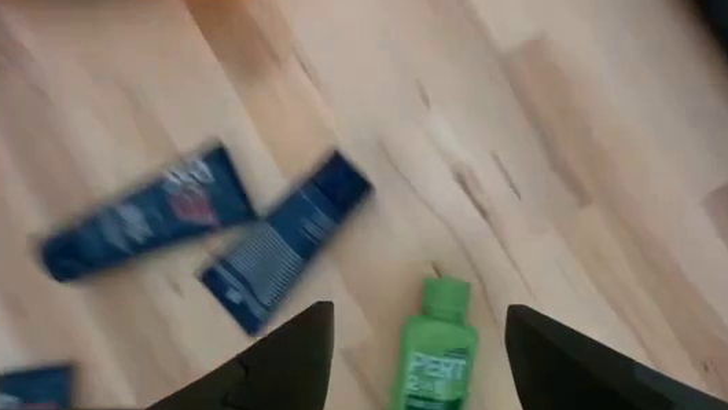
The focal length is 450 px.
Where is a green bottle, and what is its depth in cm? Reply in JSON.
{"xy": [422, 407], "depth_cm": 20.4}
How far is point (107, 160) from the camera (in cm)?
24.8
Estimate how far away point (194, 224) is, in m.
0.23
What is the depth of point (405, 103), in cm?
23.7
